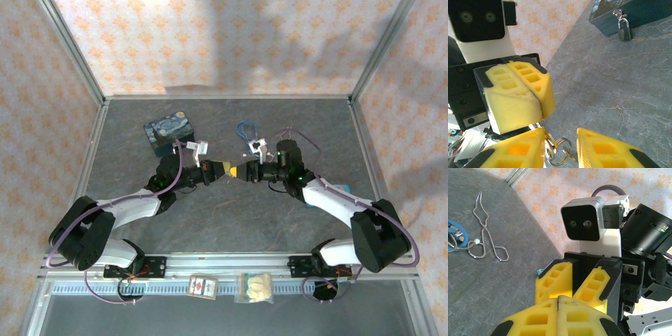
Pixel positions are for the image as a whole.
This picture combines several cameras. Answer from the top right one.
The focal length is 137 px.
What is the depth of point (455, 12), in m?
0.107
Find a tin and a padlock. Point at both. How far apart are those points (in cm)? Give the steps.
Tin: at (646, 14), depth ≈ 28.7 cm
Padlock: at (623, 30), depth ≈ 31.7 cm
Gap in the image plane ≈ 4.0 cm
Depth gap = 31.7 - 28.7 = 3.0 cm
Straight-line distance = sqrt(gap in the image plane^2 + depth gap^2) = sqrt(4.0^2 + 3.0^2) = 5.0 cm
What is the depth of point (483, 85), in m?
0.092
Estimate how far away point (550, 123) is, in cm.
42.7
